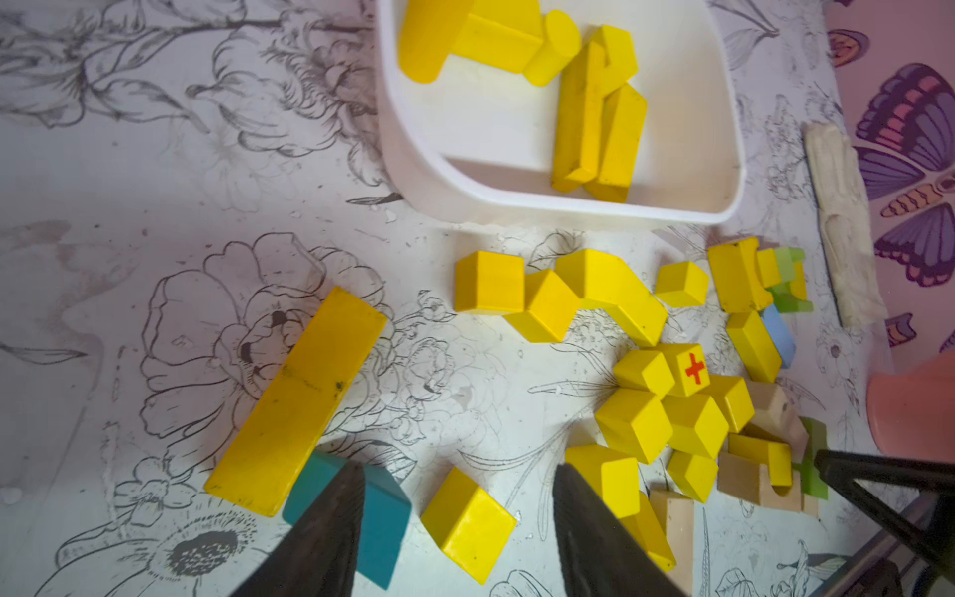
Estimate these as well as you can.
If the red cross at <698, 367> slid a bit rightward in the camera's view, would the room between it and the gripper become larger or smaller?
[A] larger [B] smaller
[A] larger
Listing them right to left as the camera sees them, which should I name first, the red cross at <698, 367> or the small yellow block at <469, 523>?
[A] the small yellow block [B] the red cross
[B] the red cross
In image coordinates where y increases downward, which object has the smaller y value: the red cross at <698, 367> or the small yellow block at <469, 523>?
[A] the red cross [B] the small yellow block
[A] the red cross
